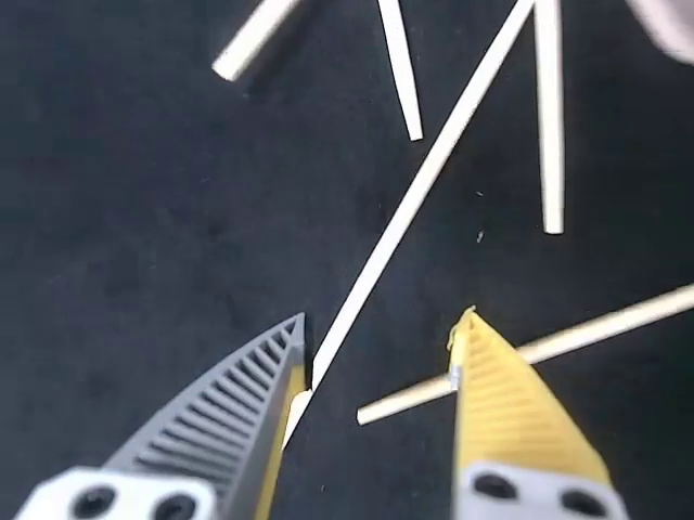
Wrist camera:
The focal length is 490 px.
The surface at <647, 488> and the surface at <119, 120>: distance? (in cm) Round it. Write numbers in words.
Twenty-three centimetres.
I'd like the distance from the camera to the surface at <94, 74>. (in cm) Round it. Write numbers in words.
Seventeen centimetres.
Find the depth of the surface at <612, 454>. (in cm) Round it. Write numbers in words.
Eighteen centimetres.
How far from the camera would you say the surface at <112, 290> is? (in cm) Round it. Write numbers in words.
Nineteen centimetres.
